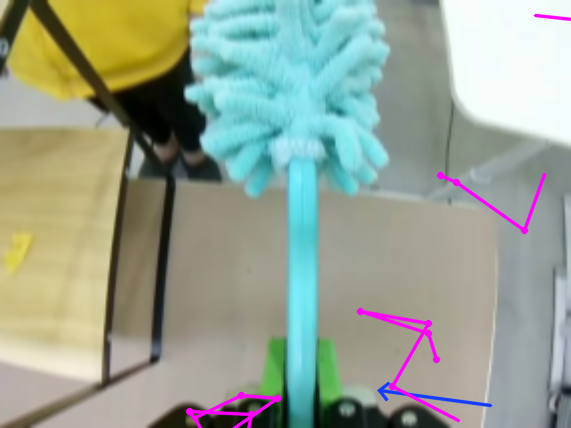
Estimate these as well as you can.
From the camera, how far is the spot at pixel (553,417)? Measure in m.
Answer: 1.101 m
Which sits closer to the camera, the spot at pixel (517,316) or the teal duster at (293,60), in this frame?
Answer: the teal duster at (293,60)
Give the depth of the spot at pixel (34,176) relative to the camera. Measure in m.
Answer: 0.319 m
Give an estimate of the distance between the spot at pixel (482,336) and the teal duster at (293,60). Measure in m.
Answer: 0.405 m
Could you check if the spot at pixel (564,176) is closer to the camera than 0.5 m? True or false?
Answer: false
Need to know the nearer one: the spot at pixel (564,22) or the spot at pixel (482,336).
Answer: the spot at pixel (482,336)
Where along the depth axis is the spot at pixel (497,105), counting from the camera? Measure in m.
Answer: 0.442 m
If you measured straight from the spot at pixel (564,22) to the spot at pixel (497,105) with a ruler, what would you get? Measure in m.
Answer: 0.238 m
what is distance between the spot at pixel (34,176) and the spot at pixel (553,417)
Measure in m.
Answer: 1.583 m
